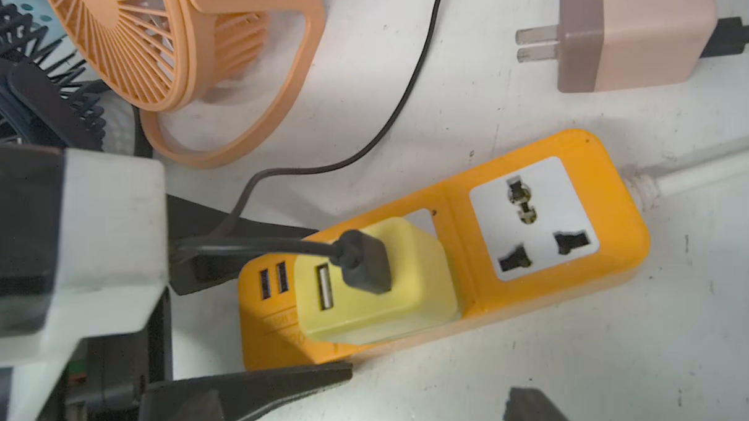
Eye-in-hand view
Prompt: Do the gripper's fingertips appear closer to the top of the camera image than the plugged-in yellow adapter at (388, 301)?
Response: No.

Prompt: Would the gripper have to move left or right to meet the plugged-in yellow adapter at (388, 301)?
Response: Right.

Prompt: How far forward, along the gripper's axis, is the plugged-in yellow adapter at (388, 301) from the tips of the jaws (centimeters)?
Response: 2.7 cm.

